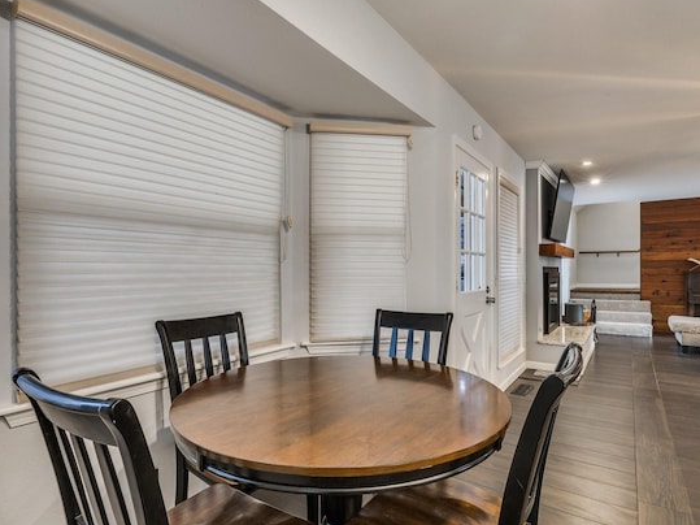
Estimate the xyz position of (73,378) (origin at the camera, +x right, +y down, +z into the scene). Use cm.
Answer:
(-104, 44, 148)

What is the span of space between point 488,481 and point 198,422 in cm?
182

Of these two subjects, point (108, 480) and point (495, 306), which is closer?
point (108, 480)

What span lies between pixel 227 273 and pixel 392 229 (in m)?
1.11

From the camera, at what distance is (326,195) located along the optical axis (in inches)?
100

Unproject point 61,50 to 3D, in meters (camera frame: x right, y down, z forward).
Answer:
(-1.04, -0.76, 1.48)

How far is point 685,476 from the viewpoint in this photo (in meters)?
2.25

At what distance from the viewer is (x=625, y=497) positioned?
2054 mm

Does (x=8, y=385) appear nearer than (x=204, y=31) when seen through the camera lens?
Yes

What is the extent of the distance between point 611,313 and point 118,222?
336 inches

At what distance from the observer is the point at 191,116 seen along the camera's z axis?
193 centimetres

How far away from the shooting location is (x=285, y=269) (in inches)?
96.0

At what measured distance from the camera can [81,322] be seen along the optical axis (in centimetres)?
151

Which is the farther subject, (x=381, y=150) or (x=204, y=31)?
(x=381, y=150)

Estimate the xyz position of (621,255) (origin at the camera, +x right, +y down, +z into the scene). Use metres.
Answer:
(6.11, -0.14, 9.01)

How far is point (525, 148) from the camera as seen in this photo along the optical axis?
14.5 ft

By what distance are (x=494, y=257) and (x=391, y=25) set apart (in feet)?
7.37

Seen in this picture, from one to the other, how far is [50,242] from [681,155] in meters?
6.00

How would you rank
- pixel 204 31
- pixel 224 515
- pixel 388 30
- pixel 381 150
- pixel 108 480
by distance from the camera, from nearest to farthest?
1. pixel 108 480
2. pixel 224 515
3. pixel 204 31
4. pixel 388 30
5. pixel 381 150

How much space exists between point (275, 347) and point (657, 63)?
299 centimetres

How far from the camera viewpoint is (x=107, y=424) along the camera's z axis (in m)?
0.67

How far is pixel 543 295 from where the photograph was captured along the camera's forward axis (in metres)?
5.06

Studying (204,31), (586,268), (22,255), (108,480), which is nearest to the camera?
(108,480)
